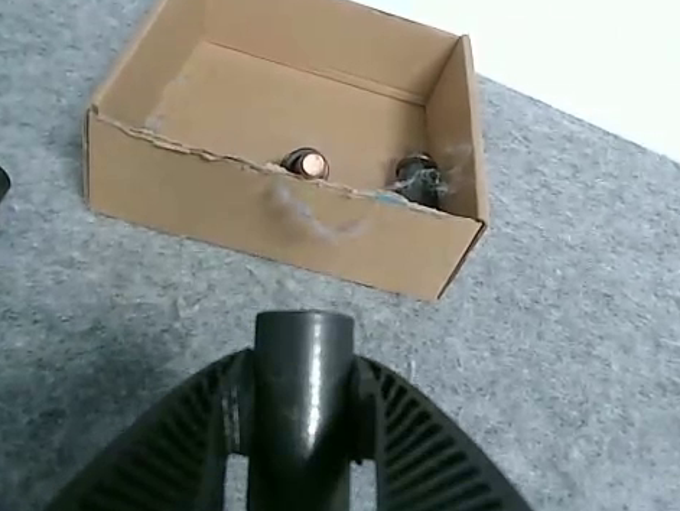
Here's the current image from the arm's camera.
distance from camera to pixel [503, 429] = 9.6 inches
depth of pixel [96, 241] = 9.8 inches
the held sleeve at [299, 347] depth estimate = 4.8 inches
pixel [83, 202] observed depth = 10.3 inches
depth order pixel [212, 85] vs pixel [609, 427] - farther = Pixel [212, 85]
depth at pixel [185, 80] = 13.2 inches
d(pixel [83, 202], the held sleeve at [299, 347]) = 6.8 inches
pixel [609, 427]–pixel [212, 85] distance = 9.7 inches
